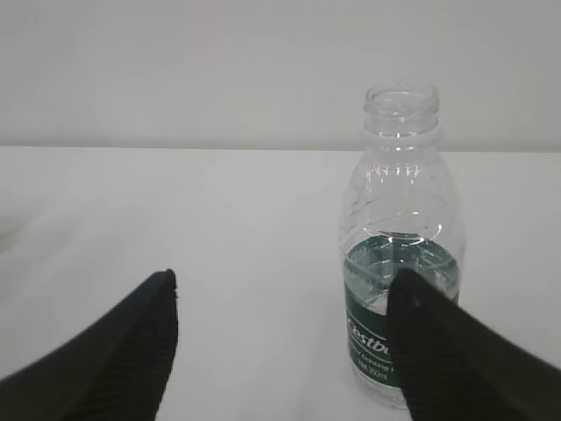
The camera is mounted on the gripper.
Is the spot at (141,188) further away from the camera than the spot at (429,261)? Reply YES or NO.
YES
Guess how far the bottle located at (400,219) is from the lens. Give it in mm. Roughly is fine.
186 mm
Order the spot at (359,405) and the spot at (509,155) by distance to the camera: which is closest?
The spot at (359,405)
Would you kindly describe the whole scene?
An open, clear bottle with a green label stands on a plain white surface, with a pale wall or panel behind it. Two dark, blurry gripper fingers reach in from the bottom of the view, and the one on the right overlaps the bottle. The rest of the surface is mostly bare, apart from a faint blurry shape at the left edge.
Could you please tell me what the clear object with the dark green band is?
It is a clear bottle without a cap, with a dark green label around it.
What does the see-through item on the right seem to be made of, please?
Clear plastic, it seems.
